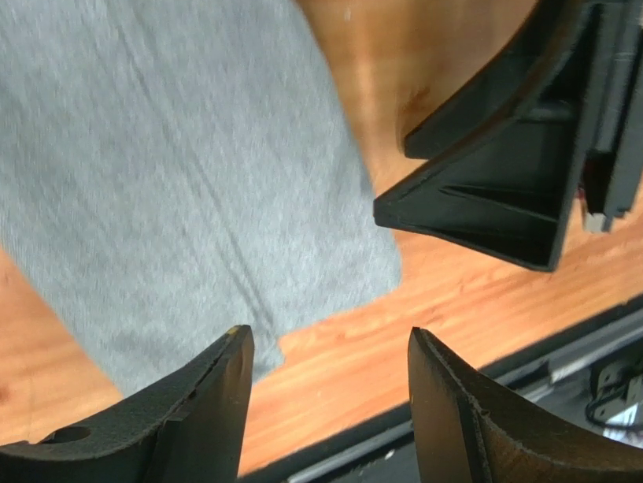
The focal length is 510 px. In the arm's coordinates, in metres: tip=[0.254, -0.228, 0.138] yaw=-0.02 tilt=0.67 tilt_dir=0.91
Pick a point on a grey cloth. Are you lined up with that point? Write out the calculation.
Grey cloth: pixel (142, 165)
Going straight down, the gripper lands at: (221, 231)
Offset right in the image ≈ -0.036 m
Offset up in the image ≈ 0.035 m
Image right, in the arm's axes = (cos(yaw), sin(yaw)) = (cos(-0.02), sin(-0.02)) = (1.000, -0.020)
Image up, in the arm's axes = (-sin(yaw), cos(yaw)) = (0.020, 1.000)
Move = offset right * image right + offset up * image up = -0.036 * (1.000, -0.020) + 0.035 * (0.020, 1.000) = (-0.035, 0.036) m
Goal = tip + move = (0.254, -0.228) + (-0.035, 0.036) = (0.219, -0.192) m
Distance to move = sqrt((-0.035)^2 + 0.036^2) = 0.050 m
Lined up (within 0.02 m)? 0.050 >= 0.02, so no
